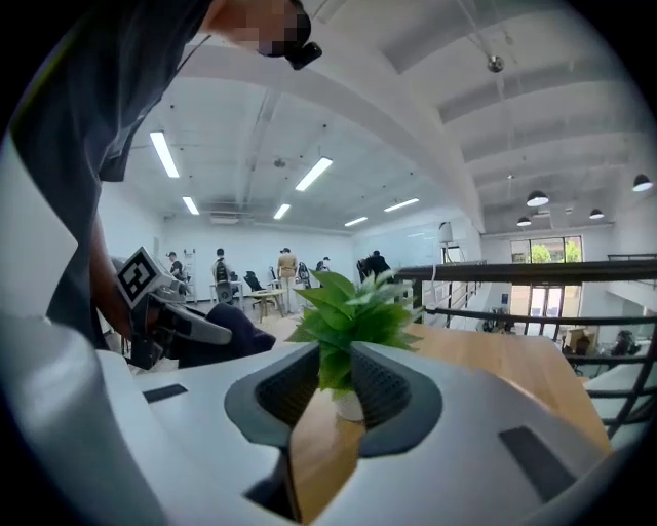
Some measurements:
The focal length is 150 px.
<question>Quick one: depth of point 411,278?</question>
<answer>Approx. 86.3 centimeters.</answer>
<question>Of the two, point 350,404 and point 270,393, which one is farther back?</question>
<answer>Point 350,404.</answer>
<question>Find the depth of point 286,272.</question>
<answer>Approx. 342.2 centimeters.</answer>
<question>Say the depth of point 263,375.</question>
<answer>Approx. 6.3 centimeters.</answer>
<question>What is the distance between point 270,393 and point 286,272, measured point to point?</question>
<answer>Approx. 349.5 centimeters.</answer>
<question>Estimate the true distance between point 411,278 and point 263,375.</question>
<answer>Approx. 95.3 centimeters.</answer>
